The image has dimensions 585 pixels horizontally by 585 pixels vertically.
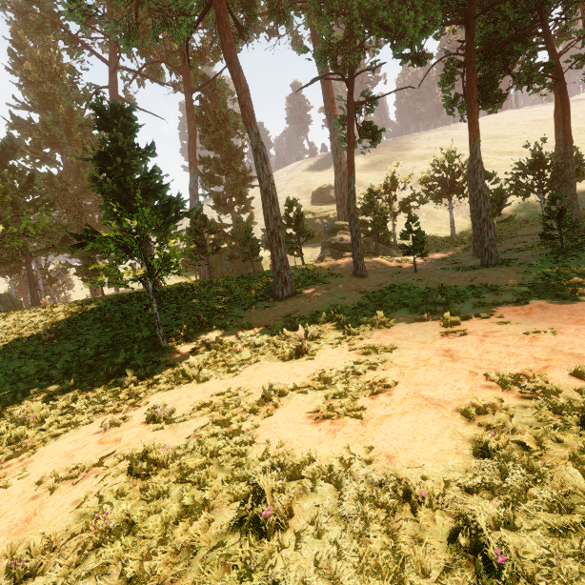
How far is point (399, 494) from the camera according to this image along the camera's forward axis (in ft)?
10.3

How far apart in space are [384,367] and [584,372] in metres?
3.25

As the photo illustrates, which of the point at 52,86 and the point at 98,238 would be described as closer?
the point at 98,238

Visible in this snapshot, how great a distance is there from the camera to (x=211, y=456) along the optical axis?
453 centimetres

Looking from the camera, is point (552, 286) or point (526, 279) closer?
point (552, 286)

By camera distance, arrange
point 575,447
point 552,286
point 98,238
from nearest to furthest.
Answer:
point 575,447
point 98,238
point 552,286

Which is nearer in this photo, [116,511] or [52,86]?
[116,511]

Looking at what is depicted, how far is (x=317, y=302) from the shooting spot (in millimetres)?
14754

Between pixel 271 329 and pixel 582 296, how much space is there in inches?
470

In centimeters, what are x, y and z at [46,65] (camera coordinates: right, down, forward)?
(-3229, -2980, 3977)

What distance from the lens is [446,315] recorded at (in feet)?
30.6

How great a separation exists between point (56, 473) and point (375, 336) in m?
8.05

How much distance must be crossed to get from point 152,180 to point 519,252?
2398 centimetres

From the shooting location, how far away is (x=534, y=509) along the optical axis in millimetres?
2702

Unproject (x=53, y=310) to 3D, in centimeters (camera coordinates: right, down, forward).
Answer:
(-1587, 117, 2027)

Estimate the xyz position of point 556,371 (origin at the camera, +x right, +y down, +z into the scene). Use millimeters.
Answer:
(4423, 1314, 5111)

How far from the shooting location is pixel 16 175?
28.3 meters

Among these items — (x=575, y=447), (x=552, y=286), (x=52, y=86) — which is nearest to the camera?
(x=575, y=447)

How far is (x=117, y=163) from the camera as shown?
15098 mm

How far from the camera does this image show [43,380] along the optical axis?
10.9 m

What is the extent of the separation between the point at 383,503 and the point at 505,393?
296cm

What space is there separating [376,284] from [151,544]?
51.7ft

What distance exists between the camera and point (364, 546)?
108 inches
